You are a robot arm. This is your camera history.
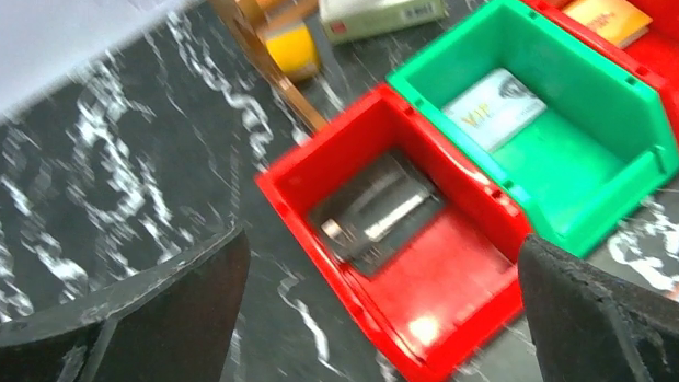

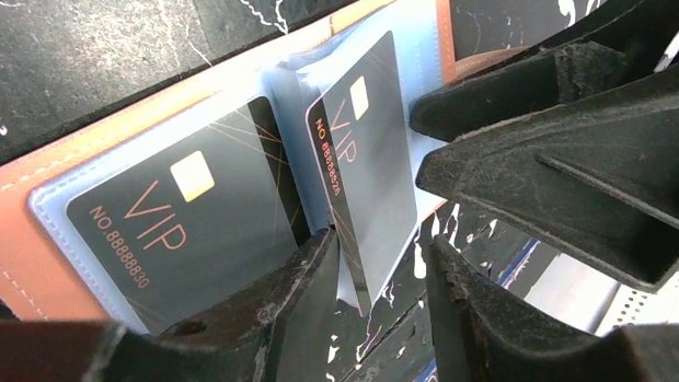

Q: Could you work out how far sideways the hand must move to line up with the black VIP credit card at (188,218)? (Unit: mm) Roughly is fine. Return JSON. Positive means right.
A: {"right_mm": -47}
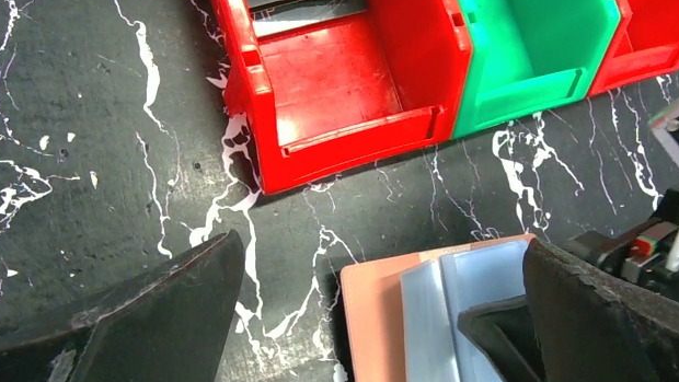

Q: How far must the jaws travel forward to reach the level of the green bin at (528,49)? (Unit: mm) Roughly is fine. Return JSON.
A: {"answer_mm": 231}
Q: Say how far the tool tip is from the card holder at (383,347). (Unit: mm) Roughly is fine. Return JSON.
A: {"answer_mm": 144}
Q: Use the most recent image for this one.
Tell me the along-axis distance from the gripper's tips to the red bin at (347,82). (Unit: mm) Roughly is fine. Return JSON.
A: {"answer_mm": 164}
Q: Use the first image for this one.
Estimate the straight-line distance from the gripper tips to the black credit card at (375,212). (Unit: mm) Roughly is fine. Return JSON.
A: {"answer_mm": 228}
